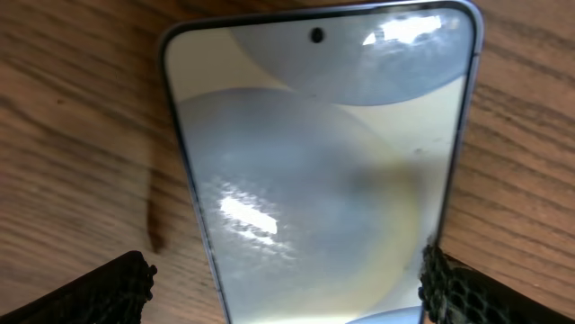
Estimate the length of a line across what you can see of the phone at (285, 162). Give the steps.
Physical size: about 8.0 cm
Edges: (184, 162), (455, 162)
Apparent size = 455 - 184 = 271 px
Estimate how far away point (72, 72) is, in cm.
7.6
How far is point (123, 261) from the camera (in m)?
0.085
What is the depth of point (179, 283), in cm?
11.1
